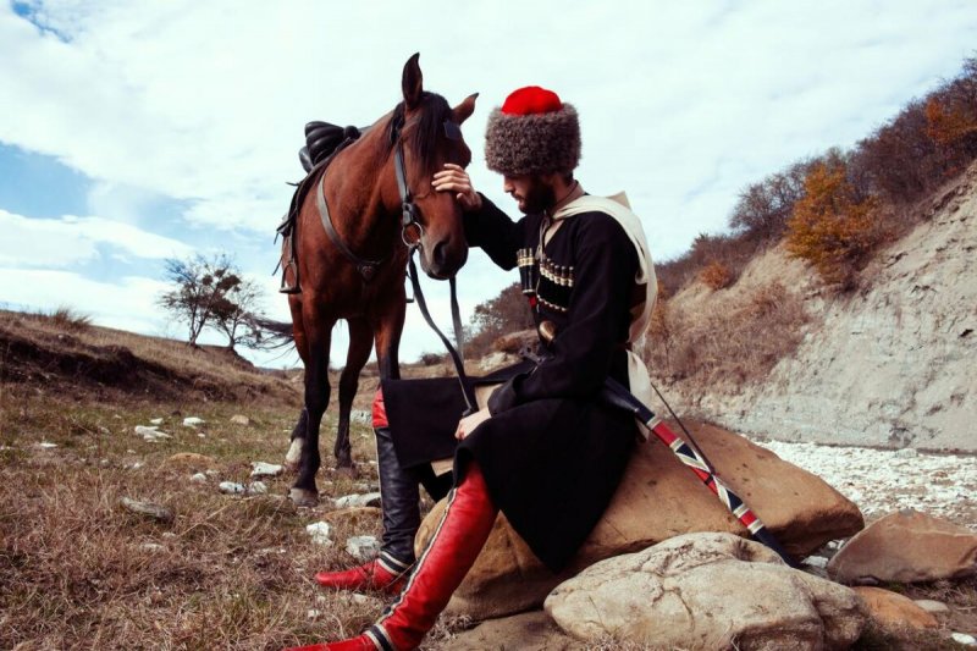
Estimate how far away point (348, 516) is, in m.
3.803
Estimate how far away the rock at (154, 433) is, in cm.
742.4
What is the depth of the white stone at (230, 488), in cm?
448.0
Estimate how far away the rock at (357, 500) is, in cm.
439.1
